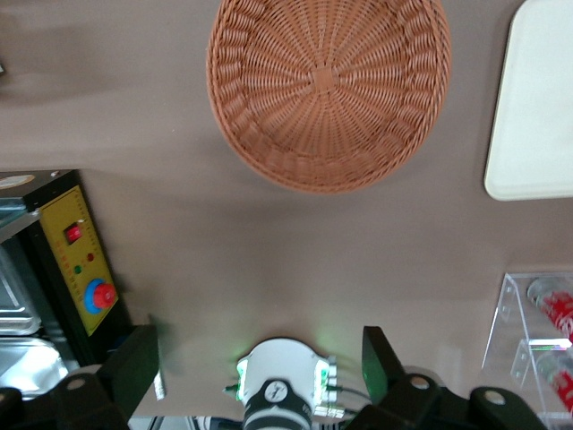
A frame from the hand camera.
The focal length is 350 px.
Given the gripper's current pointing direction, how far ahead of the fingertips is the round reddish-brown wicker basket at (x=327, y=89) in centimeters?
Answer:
33.6
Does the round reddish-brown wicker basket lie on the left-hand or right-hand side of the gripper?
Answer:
right
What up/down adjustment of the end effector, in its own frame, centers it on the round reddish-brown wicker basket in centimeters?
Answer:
17.5 up
